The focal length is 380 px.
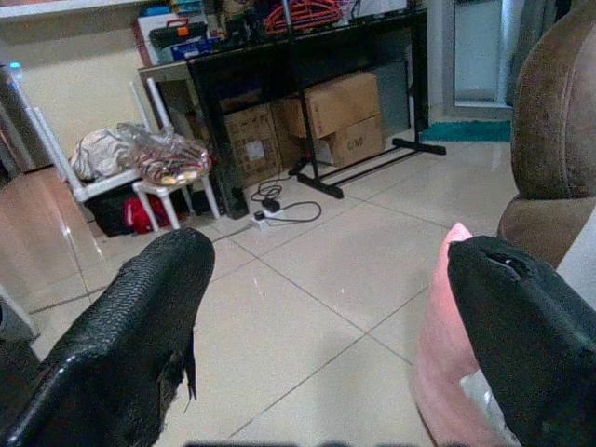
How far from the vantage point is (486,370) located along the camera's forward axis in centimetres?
8.5

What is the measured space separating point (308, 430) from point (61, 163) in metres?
1.453

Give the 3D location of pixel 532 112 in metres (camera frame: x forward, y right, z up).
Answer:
(0.635, 0.381, 0.184)

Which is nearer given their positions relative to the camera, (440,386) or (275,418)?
(440,386)

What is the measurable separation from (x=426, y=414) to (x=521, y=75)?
0.645 metres

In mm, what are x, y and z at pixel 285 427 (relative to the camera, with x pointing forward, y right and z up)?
(795, -39, -431)

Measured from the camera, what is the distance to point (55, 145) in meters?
1.546

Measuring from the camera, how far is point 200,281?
0.090m

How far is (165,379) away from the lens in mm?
71

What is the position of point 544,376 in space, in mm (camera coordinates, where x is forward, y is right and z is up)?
(65, 41, -26)

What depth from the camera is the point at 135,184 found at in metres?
1.609

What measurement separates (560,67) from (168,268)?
2.450 feet

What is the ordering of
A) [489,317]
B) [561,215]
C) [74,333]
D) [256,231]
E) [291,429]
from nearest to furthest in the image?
[74,333] < [489,317] < [561,215] < [291,429] < [256,231]

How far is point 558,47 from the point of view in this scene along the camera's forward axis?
633 millimetres

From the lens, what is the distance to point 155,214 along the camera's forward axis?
1691 mm

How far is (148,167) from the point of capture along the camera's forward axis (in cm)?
149.6

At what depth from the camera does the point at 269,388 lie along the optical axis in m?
0.884

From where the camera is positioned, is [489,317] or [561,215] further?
[561,215]

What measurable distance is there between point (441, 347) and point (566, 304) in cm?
60.4

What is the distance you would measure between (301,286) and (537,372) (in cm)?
114.2

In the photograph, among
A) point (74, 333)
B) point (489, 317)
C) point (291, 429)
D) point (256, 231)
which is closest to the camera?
point (74, 333)

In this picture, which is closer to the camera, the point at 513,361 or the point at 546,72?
the point at 513,361
